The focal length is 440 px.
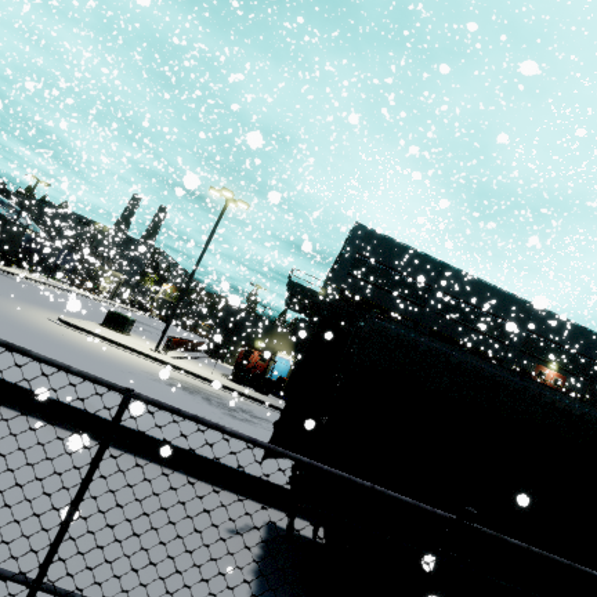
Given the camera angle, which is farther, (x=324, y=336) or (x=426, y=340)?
(x=324, y=336)

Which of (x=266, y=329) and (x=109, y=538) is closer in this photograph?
(x=109, y=538)

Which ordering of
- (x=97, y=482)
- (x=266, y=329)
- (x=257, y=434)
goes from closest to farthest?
(x=97, y=482), (x=257, y=434), (x=266, y=329)

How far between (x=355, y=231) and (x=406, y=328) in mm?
30795

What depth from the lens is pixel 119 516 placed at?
21.3 feet

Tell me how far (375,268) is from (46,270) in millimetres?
59454

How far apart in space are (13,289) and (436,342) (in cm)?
3309

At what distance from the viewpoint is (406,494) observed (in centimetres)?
576

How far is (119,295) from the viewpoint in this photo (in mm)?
84656

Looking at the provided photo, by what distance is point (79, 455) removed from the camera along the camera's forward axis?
8194mm

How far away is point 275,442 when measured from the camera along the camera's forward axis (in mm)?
7492

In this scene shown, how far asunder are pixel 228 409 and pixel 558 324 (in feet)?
102

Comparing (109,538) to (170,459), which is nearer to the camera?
(109,538)

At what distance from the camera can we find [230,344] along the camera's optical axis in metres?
42.8

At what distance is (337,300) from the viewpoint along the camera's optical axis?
32.3 metres

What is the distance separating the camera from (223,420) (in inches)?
599

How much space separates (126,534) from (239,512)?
2.64 meters

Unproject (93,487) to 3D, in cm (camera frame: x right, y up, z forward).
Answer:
(-309, -291, 712)

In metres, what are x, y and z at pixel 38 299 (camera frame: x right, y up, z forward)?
(-17.28, -0.15, 32.23)

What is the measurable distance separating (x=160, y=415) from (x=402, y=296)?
90.1 feet

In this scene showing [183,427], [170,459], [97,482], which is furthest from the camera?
[183,427]

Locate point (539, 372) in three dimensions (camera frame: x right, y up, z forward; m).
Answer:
(20.60, -6.35, 35.27)

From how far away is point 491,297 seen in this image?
118 feet
